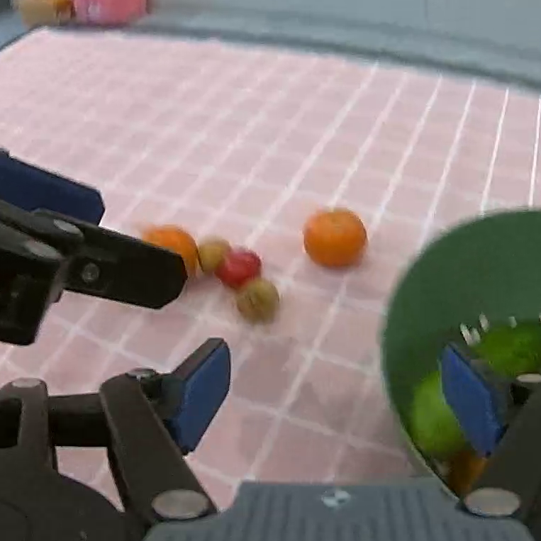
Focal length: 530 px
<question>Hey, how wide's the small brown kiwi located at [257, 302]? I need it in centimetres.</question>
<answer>3 centimeters</answer>
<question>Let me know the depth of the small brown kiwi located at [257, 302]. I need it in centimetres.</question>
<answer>33 centimeters</answer>
